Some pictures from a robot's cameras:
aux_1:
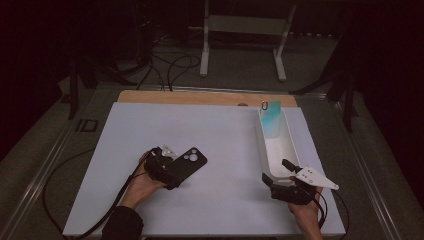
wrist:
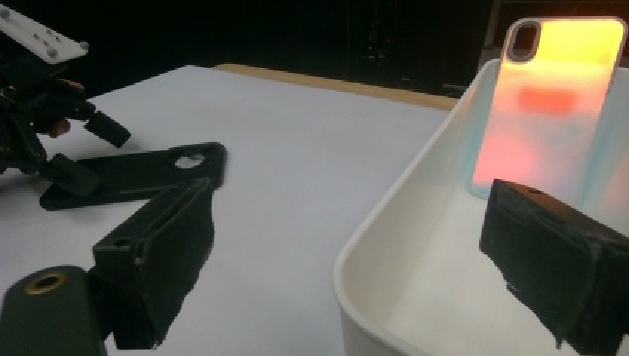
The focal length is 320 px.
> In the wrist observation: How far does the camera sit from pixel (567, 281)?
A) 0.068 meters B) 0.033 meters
A
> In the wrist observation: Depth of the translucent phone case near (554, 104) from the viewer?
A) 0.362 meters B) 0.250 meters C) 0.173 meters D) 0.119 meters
B
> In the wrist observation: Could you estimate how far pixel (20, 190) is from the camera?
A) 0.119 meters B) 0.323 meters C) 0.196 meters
B
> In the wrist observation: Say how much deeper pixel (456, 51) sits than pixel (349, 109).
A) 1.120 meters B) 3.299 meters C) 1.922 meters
A
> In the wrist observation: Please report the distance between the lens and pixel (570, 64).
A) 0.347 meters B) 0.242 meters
B
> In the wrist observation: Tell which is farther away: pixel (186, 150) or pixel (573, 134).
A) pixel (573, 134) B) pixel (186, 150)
B
